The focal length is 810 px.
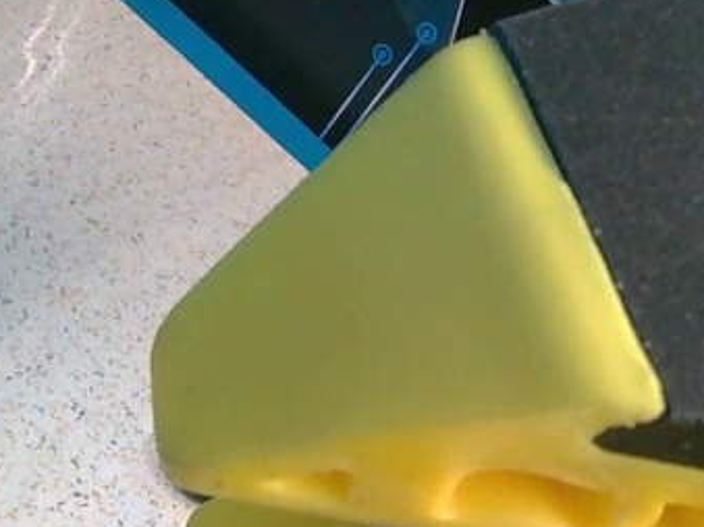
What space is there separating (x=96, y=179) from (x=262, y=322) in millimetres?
482

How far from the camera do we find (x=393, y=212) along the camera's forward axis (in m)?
0.057

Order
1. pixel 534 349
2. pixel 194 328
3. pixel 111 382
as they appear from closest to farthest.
1. pixel 534 349
2. pixel 194 328
3. pixel 111 382

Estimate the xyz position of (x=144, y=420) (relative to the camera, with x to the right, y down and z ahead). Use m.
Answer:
(-0.101, 0.078, 0.416)

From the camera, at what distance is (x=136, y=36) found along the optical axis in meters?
0.656

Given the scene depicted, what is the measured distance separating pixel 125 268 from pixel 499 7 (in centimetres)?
36.6

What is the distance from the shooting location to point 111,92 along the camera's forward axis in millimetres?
586

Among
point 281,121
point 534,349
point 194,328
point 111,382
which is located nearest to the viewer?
point 534,349

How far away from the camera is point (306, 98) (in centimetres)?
72.3

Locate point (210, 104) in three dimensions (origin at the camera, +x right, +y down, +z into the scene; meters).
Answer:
(-0.107, -0.122, 0.648)

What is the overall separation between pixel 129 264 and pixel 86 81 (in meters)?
0.165

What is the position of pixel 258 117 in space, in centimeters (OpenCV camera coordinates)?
(-7.6, -12.2, 69.7)

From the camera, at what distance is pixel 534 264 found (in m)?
0.049

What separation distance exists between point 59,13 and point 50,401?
0.337 m

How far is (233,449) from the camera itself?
5.9cm

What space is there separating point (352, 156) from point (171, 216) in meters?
0.485

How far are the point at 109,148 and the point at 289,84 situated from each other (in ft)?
0.727

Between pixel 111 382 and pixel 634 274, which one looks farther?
pixel 111 382

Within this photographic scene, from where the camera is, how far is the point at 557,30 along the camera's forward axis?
6.3 cm

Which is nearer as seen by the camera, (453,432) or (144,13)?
(453,432)

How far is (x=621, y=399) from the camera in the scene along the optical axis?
43 millimetres

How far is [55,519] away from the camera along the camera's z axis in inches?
14.04
